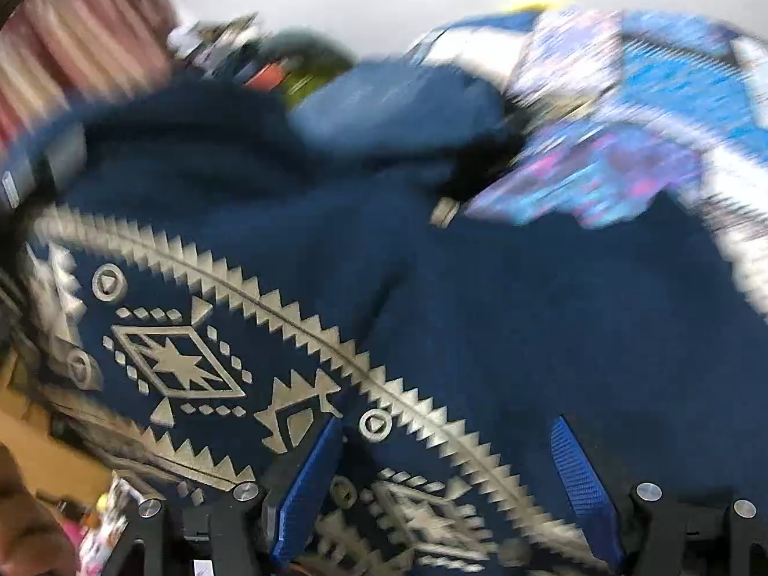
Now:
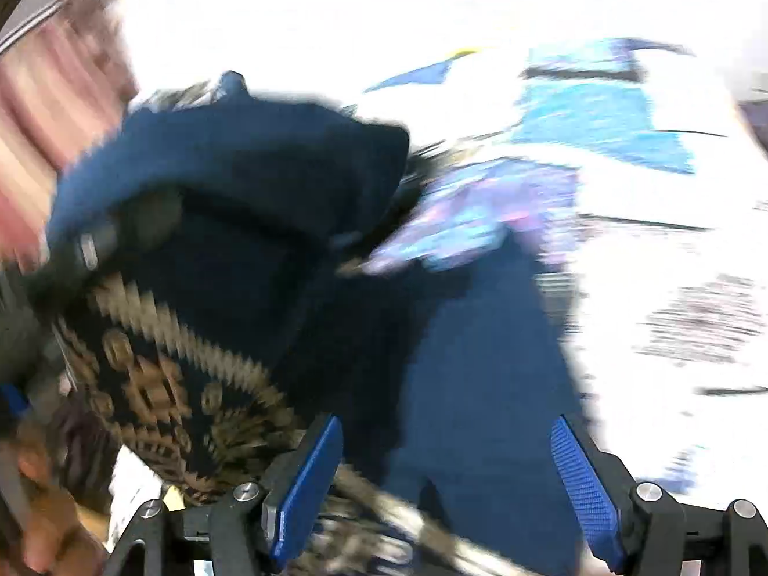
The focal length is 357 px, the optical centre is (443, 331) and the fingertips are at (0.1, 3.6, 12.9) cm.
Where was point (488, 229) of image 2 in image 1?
[610, 193]
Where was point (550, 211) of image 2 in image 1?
[675, 188]
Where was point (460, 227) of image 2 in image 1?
[577, 185]
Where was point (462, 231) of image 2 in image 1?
[580, 190]
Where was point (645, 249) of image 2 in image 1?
out of view
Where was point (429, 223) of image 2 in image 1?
[539, 174]
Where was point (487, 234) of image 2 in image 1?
[611, 198]
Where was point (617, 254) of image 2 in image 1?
[748, 251]
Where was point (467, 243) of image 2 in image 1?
[589, 204]
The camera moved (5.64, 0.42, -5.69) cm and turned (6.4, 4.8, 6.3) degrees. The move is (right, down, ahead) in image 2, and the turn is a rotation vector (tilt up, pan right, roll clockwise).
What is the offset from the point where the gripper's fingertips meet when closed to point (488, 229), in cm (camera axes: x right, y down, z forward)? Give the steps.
Match in image 1: (610, 193)
Lens distortion: too large to triangulate
Estimated depth: about 32.0 cm
Right of the camera: about 4.2 cm
Down from the camera: about -9.4 cm
From the fingertips = (right, down, depth) - fingertips = (4.2, -9.4, 32.0) - (0.1, 3.6, 12.9) = (4.1, -13.0, 19.1) cm
Between the fingers? no
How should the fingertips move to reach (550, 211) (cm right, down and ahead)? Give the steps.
Match in image 1: (675, 188)
Lens distortion: too large to triangulate
Estimated depth: about 31.1 cm
Right of the camera: about 10.0 cm
Down from the camera: about -11.2 cm
From the fingertips = (right, down, depth) - fingertips = (10.0, -11.2, 31.1) - (0.1, 3.6, 12.9) = (9.9, -14.8, 18.2) cm
Between the fingers? no
